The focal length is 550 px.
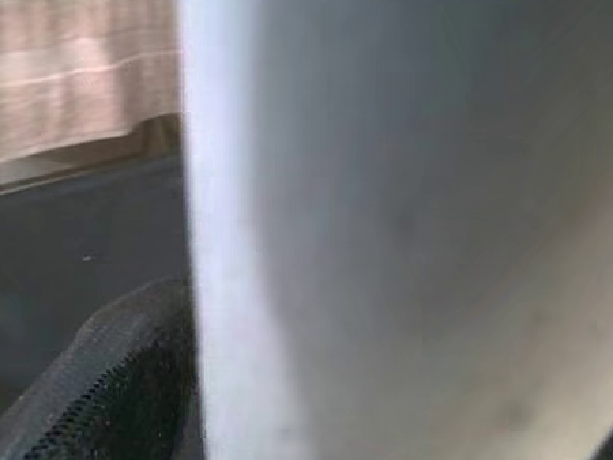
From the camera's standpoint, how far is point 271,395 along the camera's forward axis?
0.063m

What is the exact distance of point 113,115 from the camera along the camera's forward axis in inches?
27.41

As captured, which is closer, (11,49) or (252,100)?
(252,100)

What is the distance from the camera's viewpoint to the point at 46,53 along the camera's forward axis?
612mm

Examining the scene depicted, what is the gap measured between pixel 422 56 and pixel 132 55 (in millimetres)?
695

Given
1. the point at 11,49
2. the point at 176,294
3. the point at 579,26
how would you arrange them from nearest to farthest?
the point at 579,26
the point at 176,294
the point at 11,49

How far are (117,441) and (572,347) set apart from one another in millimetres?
52

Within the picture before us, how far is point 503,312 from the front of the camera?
2.20 inches

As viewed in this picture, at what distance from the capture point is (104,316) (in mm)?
76

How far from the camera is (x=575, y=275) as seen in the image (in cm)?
5.4

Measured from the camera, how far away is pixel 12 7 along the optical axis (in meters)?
0.573

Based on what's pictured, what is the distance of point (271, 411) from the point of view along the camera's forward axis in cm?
6.4

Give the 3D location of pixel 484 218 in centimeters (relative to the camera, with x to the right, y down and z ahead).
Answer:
(1.7, -0.1, 5.2)

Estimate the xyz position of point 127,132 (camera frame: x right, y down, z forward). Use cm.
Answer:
(-23.0, -12.5, 72.6)

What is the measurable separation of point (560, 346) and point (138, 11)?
0.695 metres

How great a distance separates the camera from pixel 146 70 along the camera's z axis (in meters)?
0.699

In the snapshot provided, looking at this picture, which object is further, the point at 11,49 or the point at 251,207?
the point at 11,49

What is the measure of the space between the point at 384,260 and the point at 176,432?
41 mm

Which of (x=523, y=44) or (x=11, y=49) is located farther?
(x=11, y=49)

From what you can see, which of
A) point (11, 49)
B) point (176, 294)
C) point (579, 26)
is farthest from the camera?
point (11, 49)

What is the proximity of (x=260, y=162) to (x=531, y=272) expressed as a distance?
29 millimetres

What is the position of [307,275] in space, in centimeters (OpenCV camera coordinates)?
(0.0, 0.5, 5.8)

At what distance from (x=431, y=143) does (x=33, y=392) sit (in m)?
0.052
